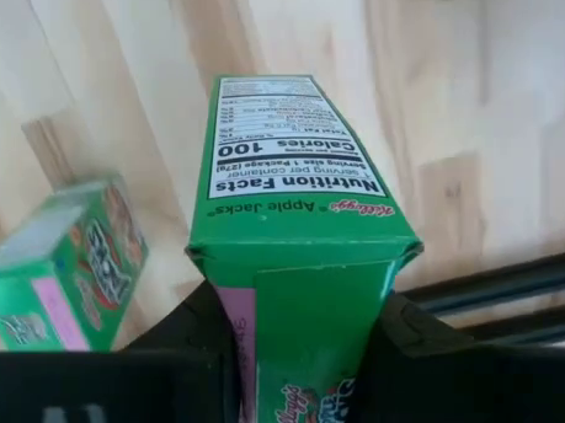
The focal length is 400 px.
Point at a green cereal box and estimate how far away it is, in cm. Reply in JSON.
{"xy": [304, 244], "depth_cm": 6.7}
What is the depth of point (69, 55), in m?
0.26
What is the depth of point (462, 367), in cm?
4.8
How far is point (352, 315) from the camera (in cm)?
7.1
